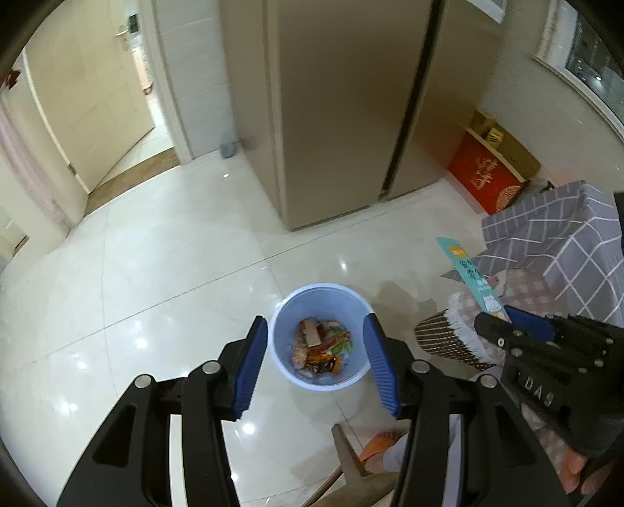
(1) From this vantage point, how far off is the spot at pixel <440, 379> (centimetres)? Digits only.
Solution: 6.7
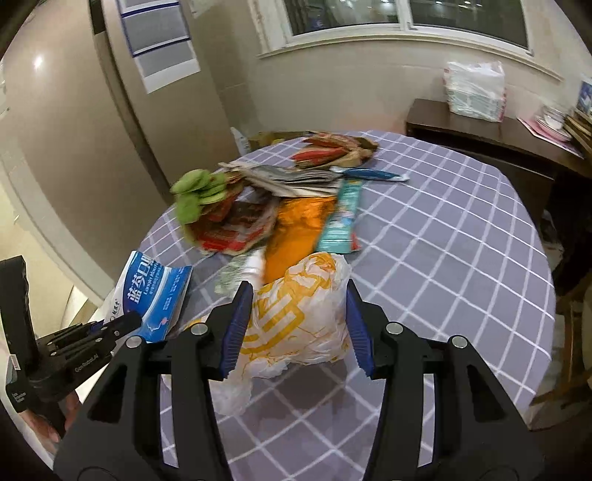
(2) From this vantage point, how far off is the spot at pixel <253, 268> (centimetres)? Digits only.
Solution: 20.0
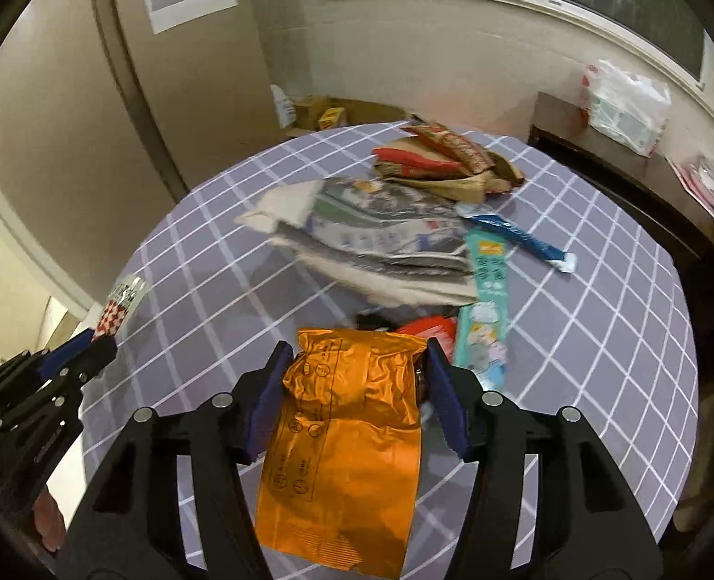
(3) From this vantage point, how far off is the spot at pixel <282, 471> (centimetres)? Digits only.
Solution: 8.2
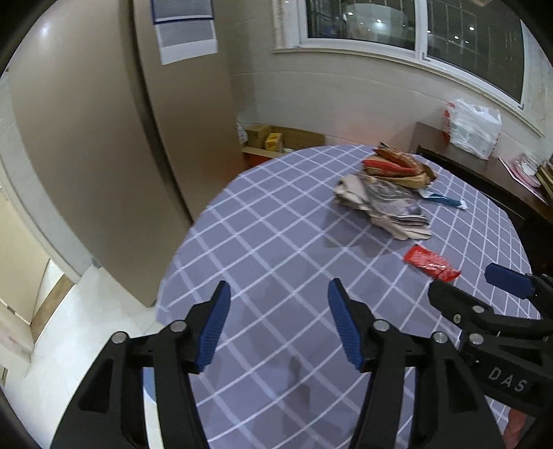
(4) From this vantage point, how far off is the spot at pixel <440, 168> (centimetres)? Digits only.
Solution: 34.5
